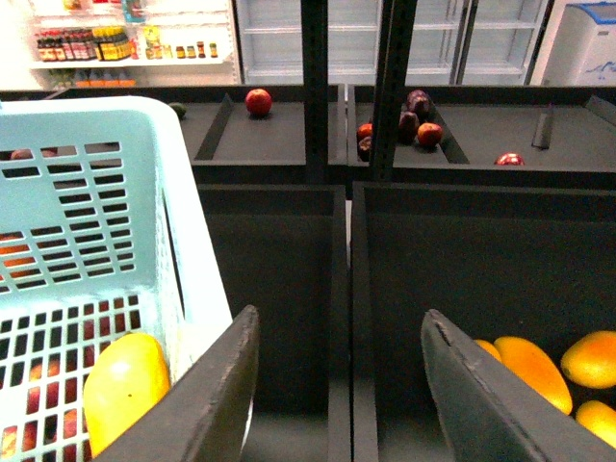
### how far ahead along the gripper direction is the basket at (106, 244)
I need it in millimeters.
230

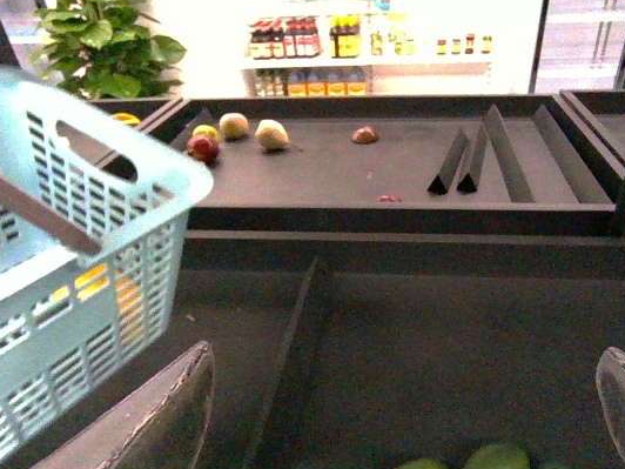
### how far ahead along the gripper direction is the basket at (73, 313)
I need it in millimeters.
194

